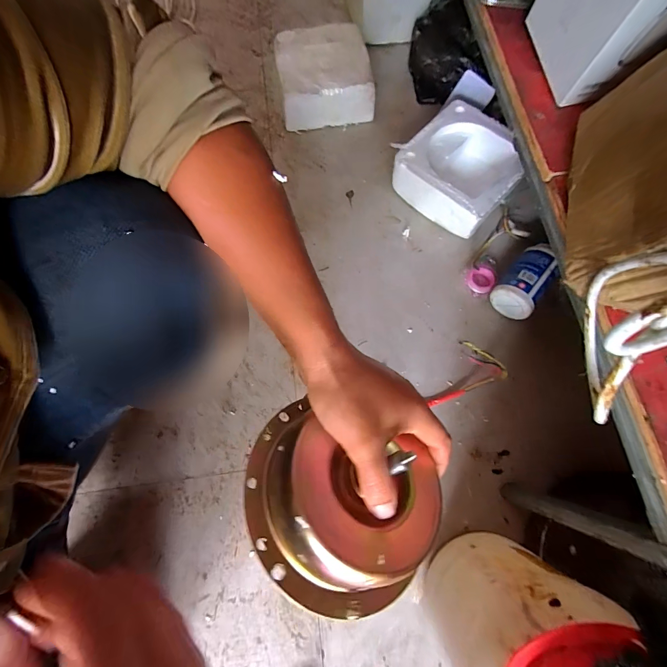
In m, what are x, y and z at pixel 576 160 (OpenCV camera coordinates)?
(0.230, -0.164, 0.327)

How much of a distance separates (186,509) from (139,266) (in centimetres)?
45.9

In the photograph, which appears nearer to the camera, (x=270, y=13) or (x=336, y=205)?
(x=336, y=205)

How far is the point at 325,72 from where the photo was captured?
2.188 ft

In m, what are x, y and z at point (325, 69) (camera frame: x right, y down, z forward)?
(-0.016, -0.512, 0.671)

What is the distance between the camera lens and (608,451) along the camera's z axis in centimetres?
50.3

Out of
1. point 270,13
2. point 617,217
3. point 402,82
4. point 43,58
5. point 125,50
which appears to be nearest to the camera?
point 43,58

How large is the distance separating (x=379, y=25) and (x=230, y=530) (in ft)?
3.440

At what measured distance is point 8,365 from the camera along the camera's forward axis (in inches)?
6.67

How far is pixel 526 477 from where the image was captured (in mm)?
534

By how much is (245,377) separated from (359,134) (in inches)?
22.02

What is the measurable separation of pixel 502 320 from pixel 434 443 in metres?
0.438

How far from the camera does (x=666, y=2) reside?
283 millimetres

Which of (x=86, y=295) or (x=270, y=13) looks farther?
(x=270, y=13)

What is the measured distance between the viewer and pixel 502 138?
65.5 cm

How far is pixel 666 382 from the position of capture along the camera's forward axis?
0.923 feet

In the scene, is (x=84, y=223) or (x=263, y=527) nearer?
(x=84, y=223)

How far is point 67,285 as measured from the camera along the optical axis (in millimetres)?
189

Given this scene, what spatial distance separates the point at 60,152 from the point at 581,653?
470 millimetres

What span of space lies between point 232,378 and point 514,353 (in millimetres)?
475

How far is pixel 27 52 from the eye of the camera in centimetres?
14.6

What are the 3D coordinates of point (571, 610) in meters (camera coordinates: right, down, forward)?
(0.205, 0.239, 0.298)

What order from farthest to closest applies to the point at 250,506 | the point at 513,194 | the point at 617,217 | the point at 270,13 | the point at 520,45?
the point at 270,13 > the point at 513,194 > the point at 520,45 > the point at 617,217 > the point at 250,506
